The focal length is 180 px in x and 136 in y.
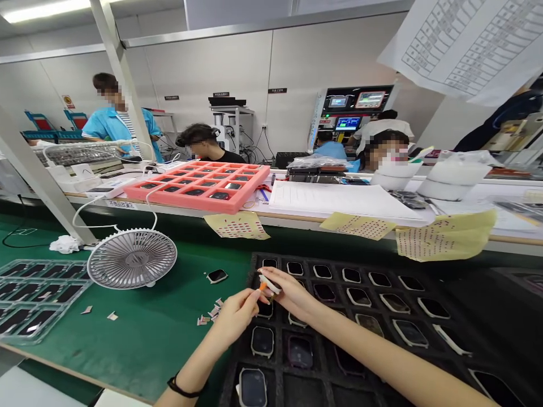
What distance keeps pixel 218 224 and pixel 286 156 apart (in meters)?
2.317

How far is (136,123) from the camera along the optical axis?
658 millimetres

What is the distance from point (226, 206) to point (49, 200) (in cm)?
52.3

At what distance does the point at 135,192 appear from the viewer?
40.5 centimetres

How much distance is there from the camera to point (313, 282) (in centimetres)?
46.3

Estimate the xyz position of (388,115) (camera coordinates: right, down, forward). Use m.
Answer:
(1.377, -1.417, 2.516)

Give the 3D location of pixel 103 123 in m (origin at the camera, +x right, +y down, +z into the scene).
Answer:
(-1.276, -0.817, 1.165)

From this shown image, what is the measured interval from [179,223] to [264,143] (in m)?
2.907

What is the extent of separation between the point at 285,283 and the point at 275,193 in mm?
283

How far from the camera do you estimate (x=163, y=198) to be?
1.255ft

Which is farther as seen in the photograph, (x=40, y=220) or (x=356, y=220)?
(x=40, y=220)

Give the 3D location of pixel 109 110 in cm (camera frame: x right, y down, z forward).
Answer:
(-121.5, -93.7, 115.6)

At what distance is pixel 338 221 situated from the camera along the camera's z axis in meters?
0.395

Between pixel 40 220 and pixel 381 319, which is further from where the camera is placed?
pixel 40 220

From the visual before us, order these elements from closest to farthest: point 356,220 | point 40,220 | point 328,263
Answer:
point 356,220, point 328,263, point 40,220

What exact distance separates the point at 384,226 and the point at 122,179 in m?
0.696

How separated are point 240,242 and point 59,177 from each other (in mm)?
706

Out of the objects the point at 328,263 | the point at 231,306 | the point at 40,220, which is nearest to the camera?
the point at 231,306

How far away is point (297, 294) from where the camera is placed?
32.6 centimetres

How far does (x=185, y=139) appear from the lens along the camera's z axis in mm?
1031

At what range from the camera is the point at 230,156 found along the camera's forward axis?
49.82 inches

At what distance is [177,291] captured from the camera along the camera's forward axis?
1.341 feet

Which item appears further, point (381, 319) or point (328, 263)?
point (328, 263)
